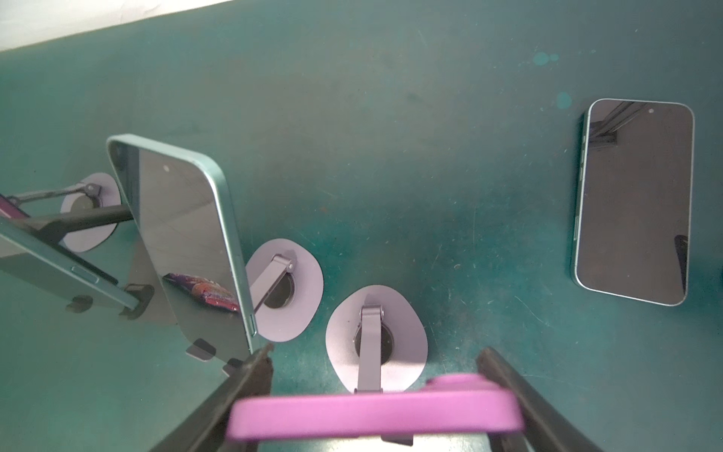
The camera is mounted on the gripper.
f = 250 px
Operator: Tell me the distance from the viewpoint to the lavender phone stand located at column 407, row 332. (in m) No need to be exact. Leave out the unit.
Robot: 0.21
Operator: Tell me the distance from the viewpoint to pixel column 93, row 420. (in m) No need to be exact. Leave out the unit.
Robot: 0.25
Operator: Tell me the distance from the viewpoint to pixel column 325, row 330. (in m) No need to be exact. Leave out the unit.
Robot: 0.22
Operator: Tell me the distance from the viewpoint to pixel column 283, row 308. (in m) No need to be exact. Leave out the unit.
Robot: 0.23
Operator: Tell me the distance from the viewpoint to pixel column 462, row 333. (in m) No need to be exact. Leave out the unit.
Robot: 0.21
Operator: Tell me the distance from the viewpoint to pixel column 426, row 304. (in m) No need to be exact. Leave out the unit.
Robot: 0.21
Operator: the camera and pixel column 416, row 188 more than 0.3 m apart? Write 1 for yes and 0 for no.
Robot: 0
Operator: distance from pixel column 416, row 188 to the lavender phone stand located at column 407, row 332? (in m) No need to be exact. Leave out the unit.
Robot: 0.12
